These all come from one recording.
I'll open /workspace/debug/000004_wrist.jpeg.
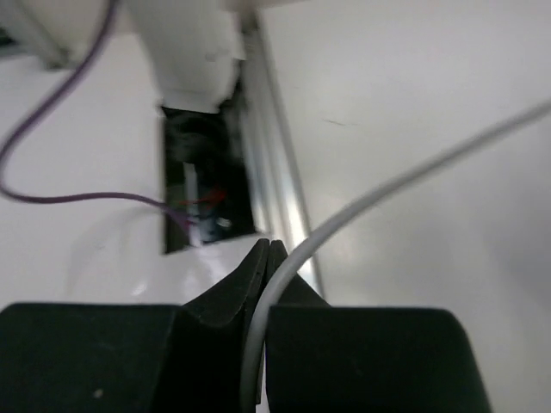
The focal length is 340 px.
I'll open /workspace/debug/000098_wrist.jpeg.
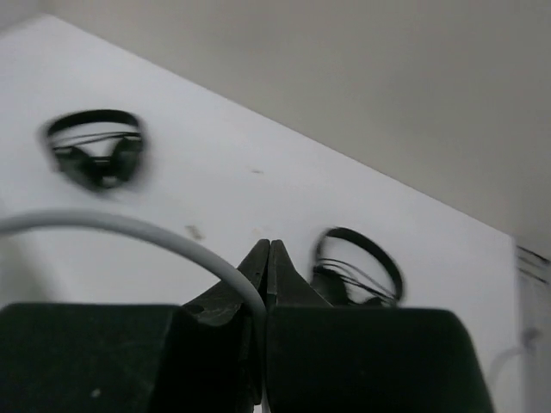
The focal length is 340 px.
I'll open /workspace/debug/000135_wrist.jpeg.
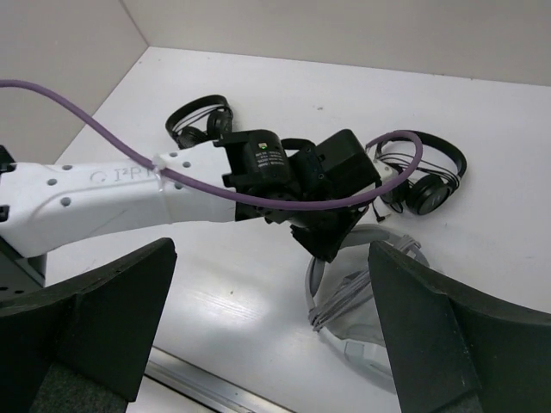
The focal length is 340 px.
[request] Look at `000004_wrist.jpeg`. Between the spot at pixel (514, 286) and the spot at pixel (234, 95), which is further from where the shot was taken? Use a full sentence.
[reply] Of the pair the spot at pixel (234, 95) and the spot at pixel (514, 286), the one farther out is the spot at pixel (234, 95).
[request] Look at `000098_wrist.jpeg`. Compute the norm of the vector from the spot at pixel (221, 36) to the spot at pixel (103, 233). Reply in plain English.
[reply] Straight-line distance, the spot at pixel (221, 36) to the spot at pixel (103, 233): 15.5 inches.
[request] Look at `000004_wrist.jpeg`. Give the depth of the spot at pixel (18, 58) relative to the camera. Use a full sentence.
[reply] From where the picture was taken, the spot at pixel (18, 58) is about 21.5 inches away.
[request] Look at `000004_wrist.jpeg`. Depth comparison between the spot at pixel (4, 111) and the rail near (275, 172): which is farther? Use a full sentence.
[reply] Checking the spot at pixel (4, 111) against the rail near (275, 172), the farther from the camera turns out to be the spot at pixel (4, 111).
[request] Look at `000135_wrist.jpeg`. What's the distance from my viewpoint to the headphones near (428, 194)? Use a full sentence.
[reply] Measured from the camera, the headphones near (428, 194) are 20.6 inches away.
